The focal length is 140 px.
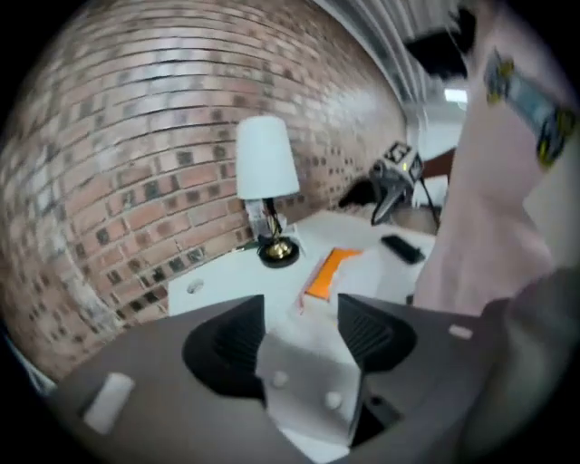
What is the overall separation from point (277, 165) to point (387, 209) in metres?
0.24

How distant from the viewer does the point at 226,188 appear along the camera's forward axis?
1.420ft

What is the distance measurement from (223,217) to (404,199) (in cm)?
51.9

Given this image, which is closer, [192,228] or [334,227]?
[192,228]

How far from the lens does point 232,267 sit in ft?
1.34

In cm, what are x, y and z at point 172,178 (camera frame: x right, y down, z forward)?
(-35.4, -16.0, 31.6)

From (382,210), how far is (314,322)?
9.61 inches

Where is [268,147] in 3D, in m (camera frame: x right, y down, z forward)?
(-0.048, -0.177, 0.259)

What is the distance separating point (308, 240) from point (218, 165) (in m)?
0.41

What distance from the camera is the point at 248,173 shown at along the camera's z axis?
27.2cm

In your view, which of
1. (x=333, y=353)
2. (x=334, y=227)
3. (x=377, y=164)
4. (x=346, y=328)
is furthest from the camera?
(x=334, y=227)

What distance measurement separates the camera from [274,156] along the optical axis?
27.1 centimetres

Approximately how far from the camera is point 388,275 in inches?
11.62

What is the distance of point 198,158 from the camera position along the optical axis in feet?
1.14

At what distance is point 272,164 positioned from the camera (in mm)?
272

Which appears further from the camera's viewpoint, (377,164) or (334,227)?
(334,227)

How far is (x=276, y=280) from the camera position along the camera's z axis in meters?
0.34
